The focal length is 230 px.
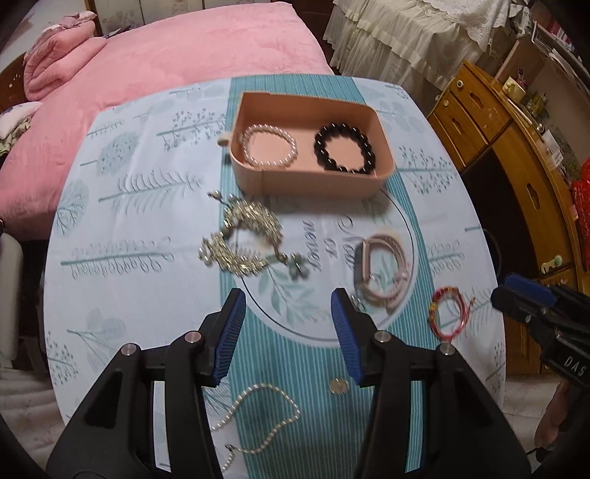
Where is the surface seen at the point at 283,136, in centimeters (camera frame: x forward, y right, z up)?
(27.6, -0.8, 12.3)

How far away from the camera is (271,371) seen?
17.7cm

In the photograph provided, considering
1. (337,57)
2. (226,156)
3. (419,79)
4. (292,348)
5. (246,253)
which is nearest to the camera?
(292,348)

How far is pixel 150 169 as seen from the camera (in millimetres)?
248

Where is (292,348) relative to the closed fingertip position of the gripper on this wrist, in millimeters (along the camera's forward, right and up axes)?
(57, 3, -71)

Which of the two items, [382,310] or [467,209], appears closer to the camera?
[382,310]

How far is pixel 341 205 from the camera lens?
0.247 meters

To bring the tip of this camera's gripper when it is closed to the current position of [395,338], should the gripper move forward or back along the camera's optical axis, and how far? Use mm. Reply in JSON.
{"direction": "back", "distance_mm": 58}

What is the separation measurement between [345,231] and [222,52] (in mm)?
808

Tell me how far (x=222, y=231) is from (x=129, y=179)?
163 millimetres

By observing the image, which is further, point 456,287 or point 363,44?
point 363,44

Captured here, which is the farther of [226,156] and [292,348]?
[226,156]

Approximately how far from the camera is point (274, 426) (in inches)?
6.08

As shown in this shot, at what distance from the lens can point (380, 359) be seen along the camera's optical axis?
0.218ft

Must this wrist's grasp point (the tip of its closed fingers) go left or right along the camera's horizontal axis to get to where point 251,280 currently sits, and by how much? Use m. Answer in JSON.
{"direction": "left", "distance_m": 0.035}

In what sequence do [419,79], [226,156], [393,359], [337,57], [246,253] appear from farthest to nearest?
[337,57], [419,79], [226,156], [246,253], [393,359]

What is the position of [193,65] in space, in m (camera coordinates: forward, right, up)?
(0.565, -0.326, 0.565)

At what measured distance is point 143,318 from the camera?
18.2 centimetres

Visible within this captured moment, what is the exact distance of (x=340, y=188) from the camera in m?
0.229

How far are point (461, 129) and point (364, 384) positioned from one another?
1029 millimetres

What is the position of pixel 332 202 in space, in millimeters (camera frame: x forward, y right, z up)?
(247, 48, 33)

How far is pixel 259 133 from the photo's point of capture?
277 millimetres

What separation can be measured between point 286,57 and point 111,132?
1.974 feet

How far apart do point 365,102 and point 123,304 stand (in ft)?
1.496

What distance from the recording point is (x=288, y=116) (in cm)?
27.8

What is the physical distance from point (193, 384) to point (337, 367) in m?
0.173

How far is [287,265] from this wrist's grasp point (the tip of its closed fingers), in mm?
86
